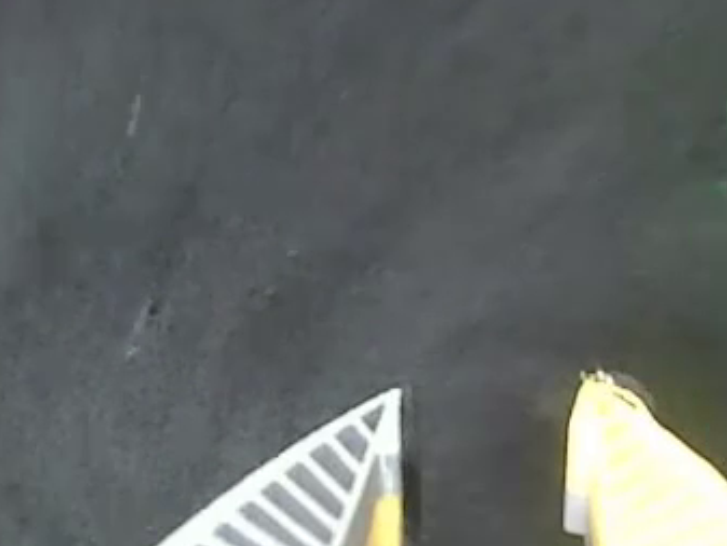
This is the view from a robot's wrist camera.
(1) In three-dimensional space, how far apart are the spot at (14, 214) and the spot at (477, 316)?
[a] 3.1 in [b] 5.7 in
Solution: a
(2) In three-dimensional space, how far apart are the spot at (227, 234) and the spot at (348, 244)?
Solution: 0.8 in
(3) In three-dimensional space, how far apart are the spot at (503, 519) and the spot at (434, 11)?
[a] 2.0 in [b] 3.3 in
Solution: b
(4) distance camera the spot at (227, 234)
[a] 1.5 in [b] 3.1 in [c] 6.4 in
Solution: c
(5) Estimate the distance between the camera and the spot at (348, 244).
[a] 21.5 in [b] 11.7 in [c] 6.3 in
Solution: c
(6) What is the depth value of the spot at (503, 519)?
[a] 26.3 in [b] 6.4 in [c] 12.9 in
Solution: b
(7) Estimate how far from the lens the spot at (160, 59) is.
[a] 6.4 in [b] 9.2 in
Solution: a
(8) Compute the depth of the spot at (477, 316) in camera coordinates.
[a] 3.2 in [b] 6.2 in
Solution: b
